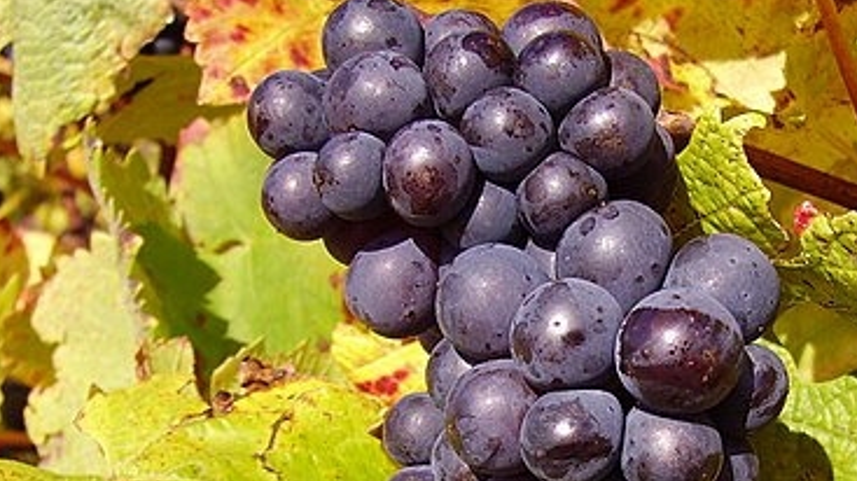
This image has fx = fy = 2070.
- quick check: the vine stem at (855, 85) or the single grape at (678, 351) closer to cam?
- The single grape
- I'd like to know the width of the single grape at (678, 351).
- 1.4 centimeters
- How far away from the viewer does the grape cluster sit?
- 23.6 centimeters
